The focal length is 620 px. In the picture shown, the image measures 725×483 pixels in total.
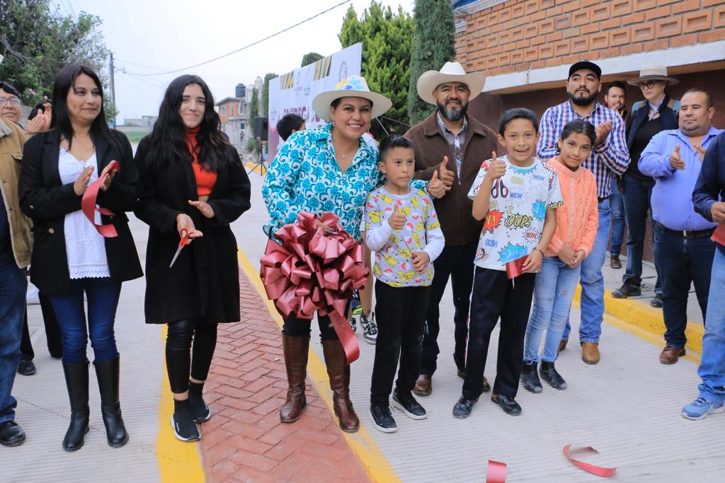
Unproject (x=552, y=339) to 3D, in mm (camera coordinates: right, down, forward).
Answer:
(1332, 685, 4367)

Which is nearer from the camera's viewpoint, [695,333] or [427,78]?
[427,78]

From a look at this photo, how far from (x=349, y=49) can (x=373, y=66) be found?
264 cm

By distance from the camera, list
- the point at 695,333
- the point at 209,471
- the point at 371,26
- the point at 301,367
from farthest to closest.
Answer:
the point at 371,26
the point at 695,333
the point at 301,367
the point at 209,471

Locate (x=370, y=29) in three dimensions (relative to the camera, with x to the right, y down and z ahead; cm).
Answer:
(18, -470, 1379)

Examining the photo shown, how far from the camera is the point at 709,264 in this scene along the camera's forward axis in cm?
443

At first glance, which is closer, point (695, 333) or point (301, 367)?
point (301, 367)

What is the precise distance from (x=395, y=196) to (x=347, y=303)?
2.26ft

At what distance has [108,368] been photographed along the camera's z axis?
3.53m

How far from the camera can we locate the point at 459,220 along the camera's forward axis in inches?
159

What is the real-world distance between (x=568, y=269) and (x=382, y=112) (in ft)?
5.44

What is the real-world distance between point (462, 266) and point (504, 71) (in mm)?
5617

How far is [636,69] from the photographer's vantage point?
6.69 metres

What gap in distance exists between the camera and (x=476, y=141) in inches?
162

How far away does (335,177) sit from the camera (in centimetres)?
355

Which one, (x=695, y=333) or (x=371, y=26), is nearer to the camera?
(x=695, y=333)

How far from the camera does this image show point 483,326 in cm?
385

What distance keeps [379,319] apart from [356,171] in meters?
0.88

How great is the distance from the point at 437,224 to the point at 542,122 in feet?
5.65

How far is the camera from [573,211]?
4.16 meters

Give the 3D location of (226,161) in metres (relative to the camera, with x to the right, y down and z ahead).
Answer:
(-0.78, -0.46, 3.60)

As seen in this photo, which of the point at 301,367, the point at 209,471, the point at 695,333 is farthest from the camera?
the point at 695,333

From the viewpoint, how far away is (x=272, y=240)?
3.52m
